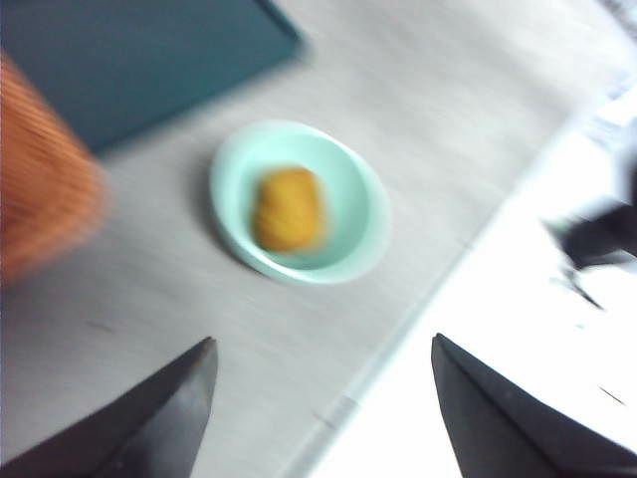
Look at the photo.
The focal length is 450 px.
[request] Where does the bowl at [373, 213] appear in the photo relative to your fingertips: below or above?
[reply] above
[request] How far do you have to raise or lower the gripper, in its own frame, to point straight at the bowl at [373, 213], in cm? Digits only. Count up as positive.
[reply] -3.0
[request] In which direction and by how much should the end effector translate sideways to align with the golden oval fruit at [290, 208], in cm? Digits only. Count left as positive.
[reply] 2.6
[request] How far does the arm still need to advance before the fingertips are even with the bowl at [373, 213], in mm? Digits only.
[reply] 221
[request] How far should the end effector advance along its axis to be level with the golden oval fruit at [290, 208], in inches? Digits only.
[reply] 7.9
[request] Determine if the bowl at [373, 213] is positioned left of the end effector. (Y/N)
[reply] N
